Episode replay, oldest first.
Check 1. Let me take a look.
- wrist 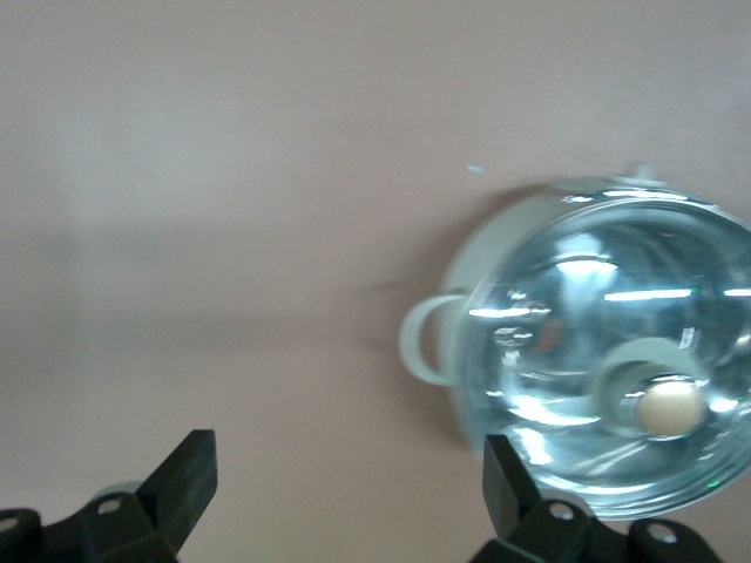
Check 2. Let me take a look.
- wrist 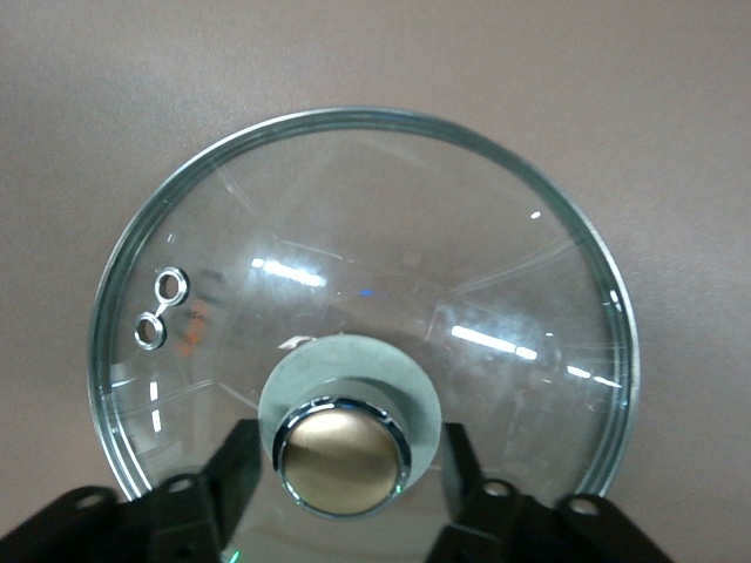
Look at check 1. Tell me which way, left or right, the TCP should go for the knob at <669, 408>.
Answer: Right
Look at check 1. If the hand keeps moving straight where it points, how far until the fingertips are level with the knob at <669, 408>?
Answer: 4.2 in
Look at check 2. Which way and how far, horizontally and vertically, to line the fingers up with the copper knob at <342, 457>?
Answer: Left by 0.0 in, up by 0.5 in
